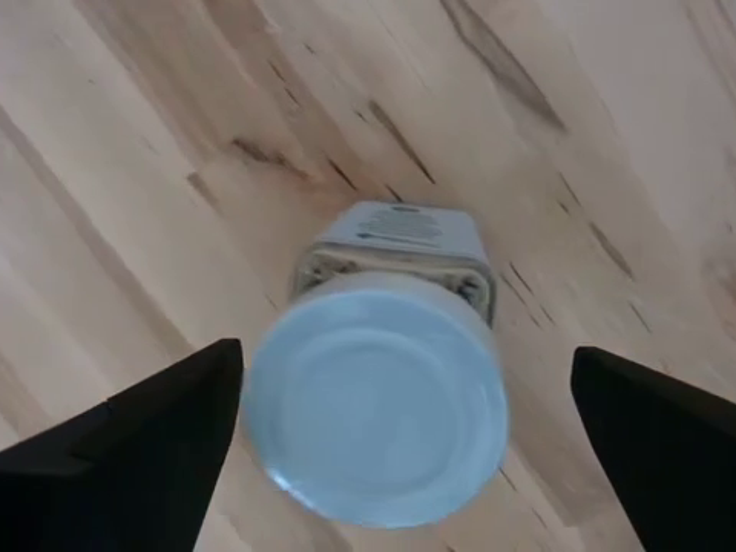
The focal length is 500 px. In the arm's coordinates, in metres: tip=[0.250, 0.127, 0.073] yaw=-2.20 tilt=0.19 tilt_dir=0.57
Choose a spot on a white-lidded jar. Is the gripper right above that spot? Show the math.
White-lidded jar: pixel (377, 394)
Going straight down, the gripper lands at: (412, 364)
Error right in the picture ≈ -0.004 m
Error up in the picture ≈ 0.008 m, ignoring height (the point only appears below the landing spot because of the viewpoint)
Picture right, in the arm's axes = (cos(yaw), sin(yaw)) = (cos(-2.20), sin(-2.20)) = (-0.589, -0.808)
Picture up, in the arm's axes = (-sin(yaw), cos(yaw)) = (0.808, -0.589)
Move = error right × picture right + error up × picture up = -0.004 × (-0.589, -0.808) + 0.008 × (0.808, -0.589) = (0.009, -0.001) m
Goal = tip + move = (0.250, 0.127) + (0.009, -0.001) = (0.259, 0.126) m
Distance to move = √(0.009² + (-0.001)²) = 0.009 m
Lined up (within 0.02 m)? 0.009 < 0.02, so yes
